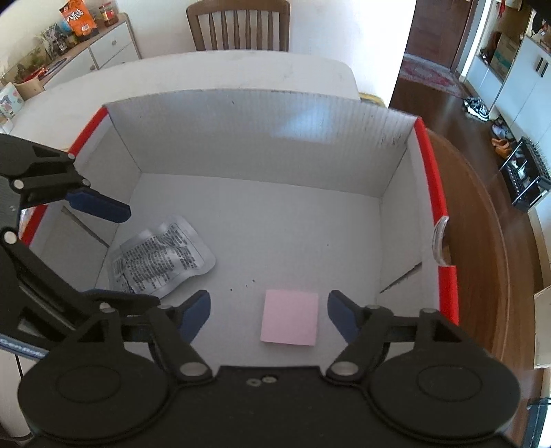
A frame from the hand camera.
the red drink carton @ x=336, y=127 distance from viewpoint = not in this picture
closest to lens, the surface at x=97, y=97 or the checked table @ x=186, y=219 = not visible
